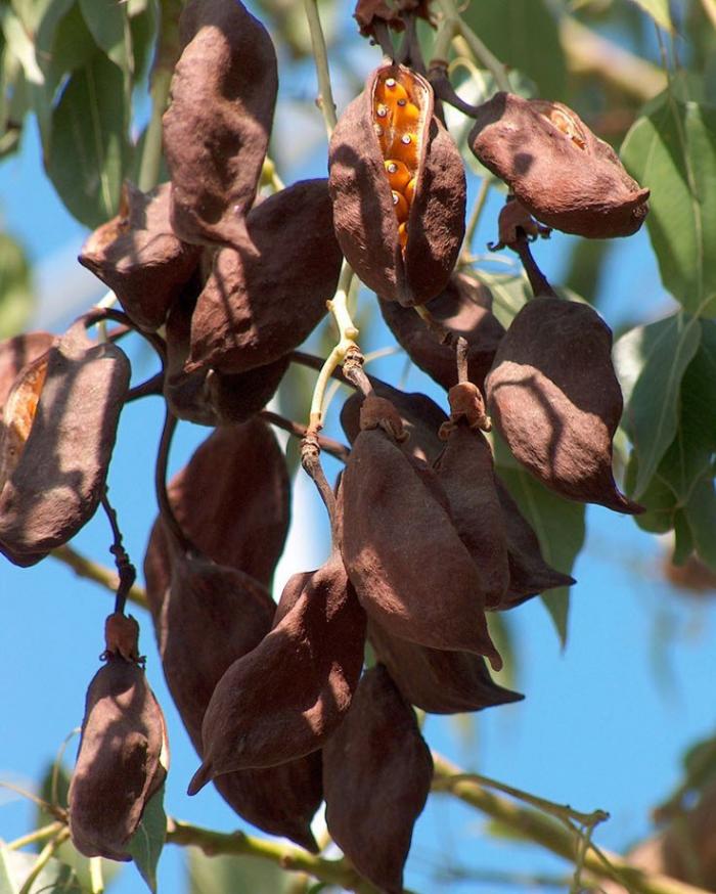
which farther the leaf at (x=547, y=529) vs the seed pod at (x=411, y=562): The leaf.
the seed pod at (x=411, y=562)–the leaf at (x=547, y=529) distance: 0.181 meters.
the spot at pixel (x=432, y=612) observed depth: 0.490 meters.
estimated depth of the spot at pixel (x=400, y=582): 0.492 meters.
